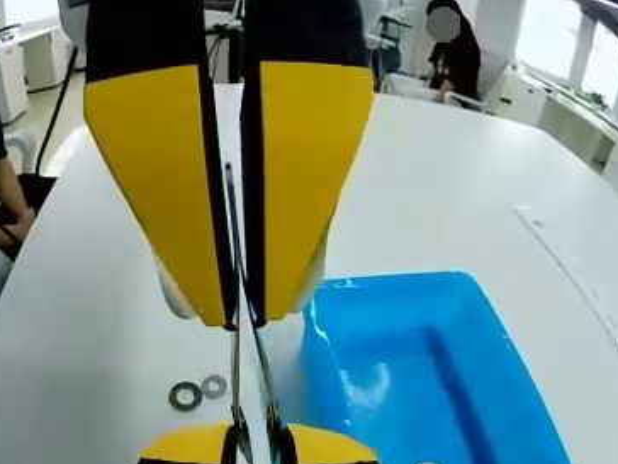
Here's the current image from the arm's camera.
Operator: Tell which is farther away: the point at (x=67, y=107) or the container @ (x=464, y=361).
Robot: The point at (x=67, y=107)
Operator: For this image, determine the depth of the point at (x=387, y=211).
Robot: 36.8 cm
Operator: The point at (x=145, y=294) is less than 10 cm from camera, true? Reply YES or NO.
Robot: NO
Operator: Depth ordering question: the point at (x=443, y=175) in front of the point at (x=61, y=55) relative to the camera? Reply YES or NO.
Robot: YES
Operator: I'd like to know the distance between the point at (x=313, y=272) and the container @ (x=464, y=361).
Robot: 19.9 cm
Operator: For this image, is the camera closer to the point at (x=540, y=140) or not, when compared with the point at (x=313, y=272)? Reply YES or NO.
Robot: NO
